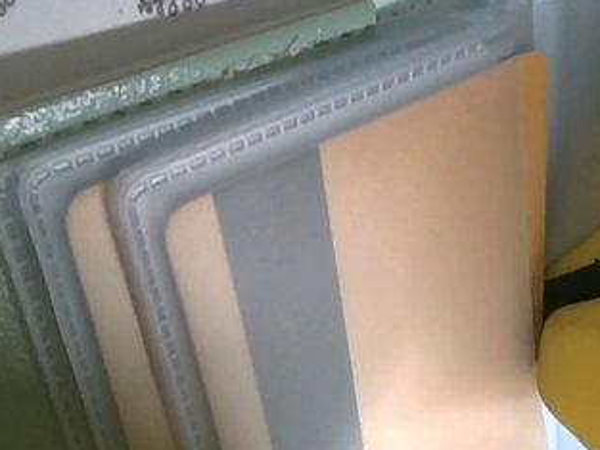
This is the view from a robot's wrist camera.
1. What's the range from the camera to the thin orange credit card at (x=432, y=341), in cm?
roughly 9.9 centimeters
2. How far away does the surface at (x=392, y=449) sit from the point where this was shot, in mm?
roughly 100 millimeters
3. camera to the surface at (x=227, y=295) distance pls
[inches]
roughly 3.1 inches
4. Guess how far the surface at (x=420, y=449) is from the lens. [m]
roughly 0.104 meters
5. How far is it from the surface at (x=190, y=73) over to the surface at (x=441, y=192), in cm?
roughly 3.5 centimeters
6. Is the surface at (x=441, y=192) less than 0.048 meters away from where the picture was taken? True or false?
false
